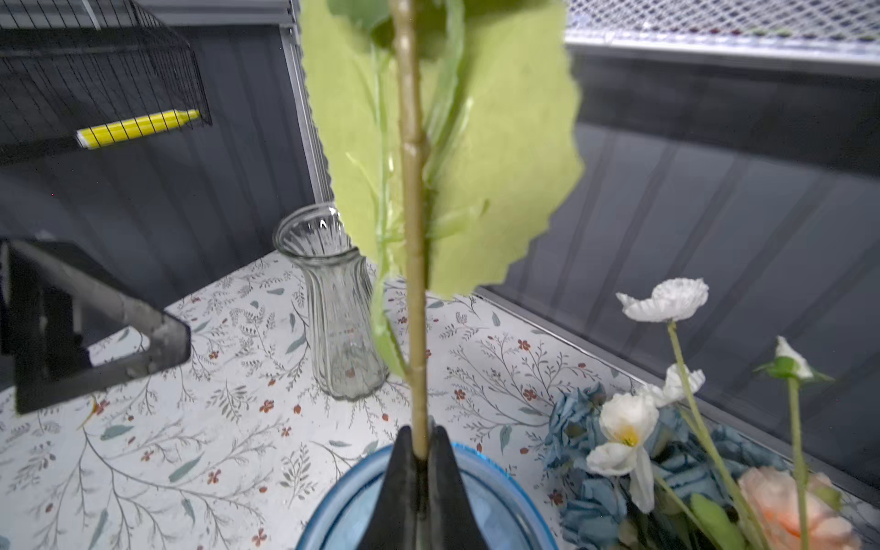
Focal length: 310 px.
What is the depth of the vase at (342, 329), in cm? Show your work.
Actual span ≈ 21.8 cm
Opposite edges: (306, 206), (363, 396)
Apparent span = √((363 − 306)² + (396 − 206)²) = 198 px
Depth = focal length × actual span / apparent span = 310 × 21.8 / 198 = 34.1 cm
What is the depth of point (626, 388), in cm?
40.3
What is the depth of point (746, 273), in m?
0.325
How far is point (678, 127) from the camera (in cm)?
30.7
